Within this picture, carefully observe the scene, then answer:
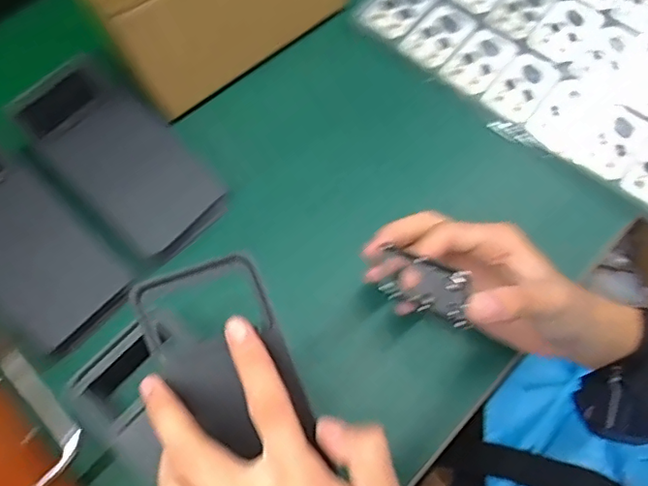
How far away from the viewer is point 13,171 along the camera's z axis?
404 mm

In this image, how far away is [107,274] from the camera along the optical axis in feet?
1.305

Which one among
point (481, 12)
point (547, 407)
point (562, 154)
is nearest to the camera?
point (562, 154)

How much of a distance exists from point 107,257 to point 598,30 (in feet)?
1.485

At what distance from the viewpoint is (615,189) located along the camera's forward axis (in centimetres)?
41.4

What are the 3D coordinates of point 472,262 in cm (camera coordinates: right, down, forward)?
(9.4, 1.2, 33.5)

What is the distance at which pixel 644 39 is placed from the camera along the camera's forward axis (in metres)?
0.455

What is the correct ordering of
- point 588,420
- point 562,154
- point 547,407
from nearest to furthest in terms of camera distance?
point 588,420 → point 562,154 → point 547,407

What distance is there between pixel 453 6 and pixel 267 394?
38.8 centimetres

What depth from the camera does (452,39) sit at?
462 millimetres

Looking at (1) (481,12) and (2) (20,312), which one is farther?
(1) (481,12)

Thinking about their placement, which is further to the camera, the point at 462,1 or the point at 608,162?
the point at 462,1

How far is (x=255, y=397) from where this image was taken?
250mm

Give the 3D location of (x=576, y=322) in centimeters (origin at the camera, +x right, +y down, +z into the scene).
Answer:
(15.3, 4.8, 31.9)

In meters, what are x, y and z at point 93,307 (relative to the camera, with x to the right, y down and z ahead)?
(-0.159, 0.044, 0.391)

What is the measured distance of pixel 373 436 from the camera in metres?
0.254

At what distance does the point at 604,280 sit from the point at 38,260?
93.1 cm

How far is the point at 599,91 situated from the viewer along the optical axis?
441 millimetres

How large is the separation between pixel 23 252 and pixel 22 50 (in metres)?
0.317

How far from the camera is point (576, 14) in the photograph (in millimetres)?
464

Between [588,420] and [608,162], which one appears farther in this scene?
[608,162]

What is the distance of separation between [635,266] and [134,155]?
927mm

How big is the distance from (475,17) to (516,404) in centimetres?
38.4
